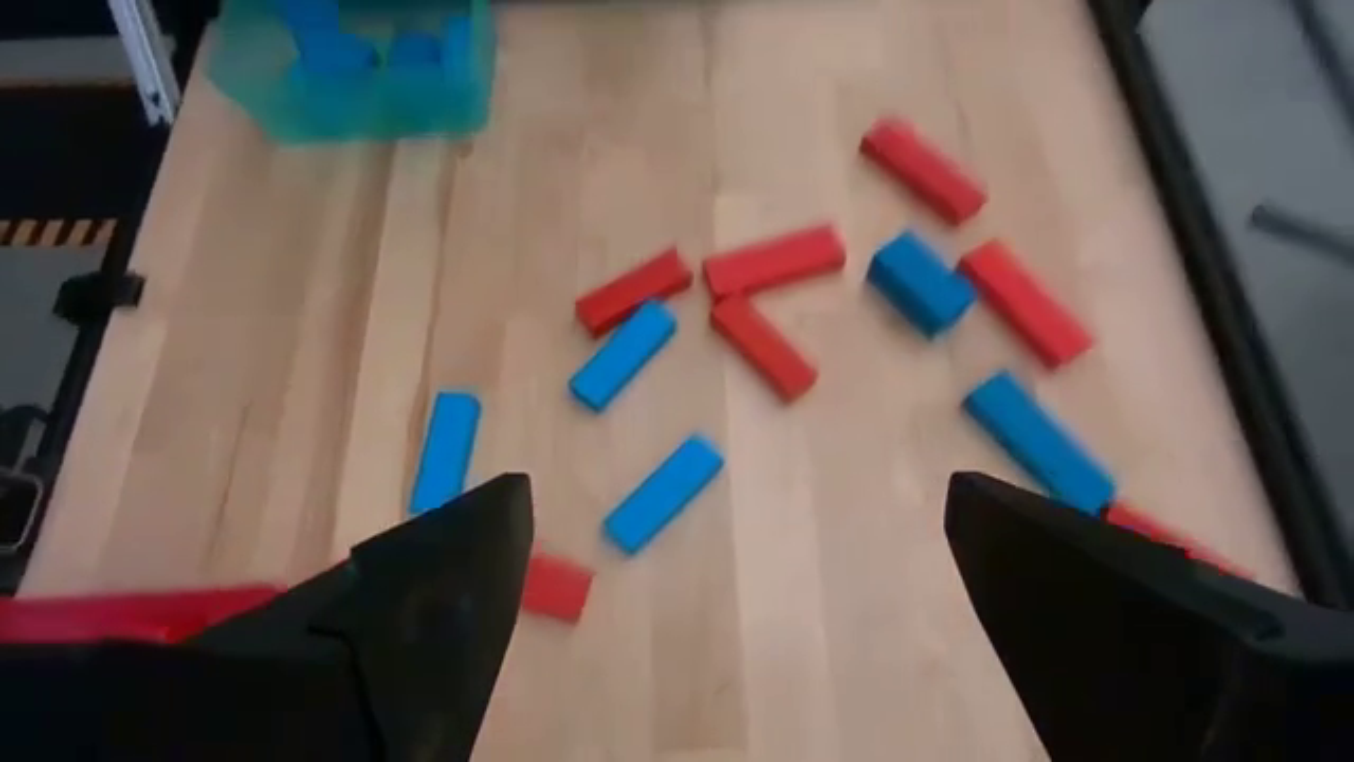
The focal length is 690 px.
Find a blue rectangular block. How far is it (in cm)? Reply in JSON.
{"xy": [637, 339], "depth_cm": 42.3}
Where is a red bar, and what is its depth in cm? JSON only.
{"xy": [661, 276], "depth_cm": 44.0}
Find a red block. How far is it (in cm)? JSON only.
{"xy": [895, 147], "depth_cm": 47.1}
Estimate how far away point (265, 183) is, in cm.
50.4
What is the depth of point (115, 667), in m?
0.036
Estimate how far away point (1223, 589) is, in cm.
6.9
